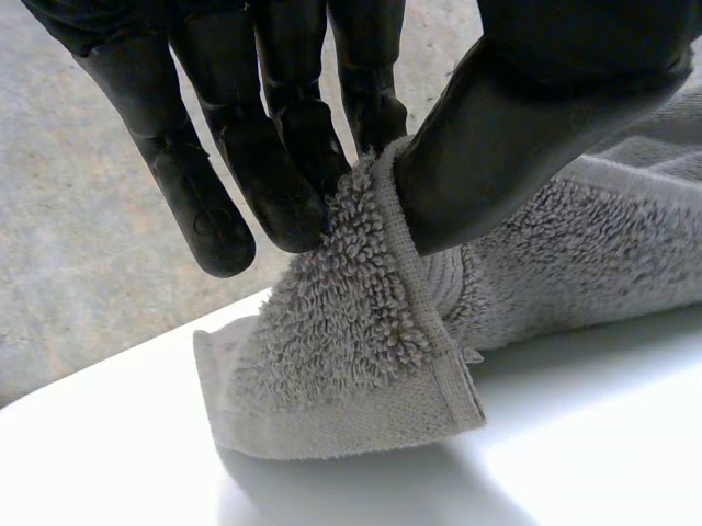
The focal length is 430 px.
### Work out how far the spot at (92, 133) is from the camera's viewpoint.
0.53 meters

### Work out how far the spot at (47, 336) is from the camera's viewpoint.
0.54 meters

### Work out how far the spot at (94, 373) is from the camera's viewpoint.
0.51 meters

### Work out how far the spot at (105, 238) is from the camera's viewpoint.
0.54 meters

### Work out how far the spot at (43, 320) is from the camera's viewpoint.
0.54 meters

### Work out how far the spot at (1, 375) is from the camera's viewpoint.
0.53 meters

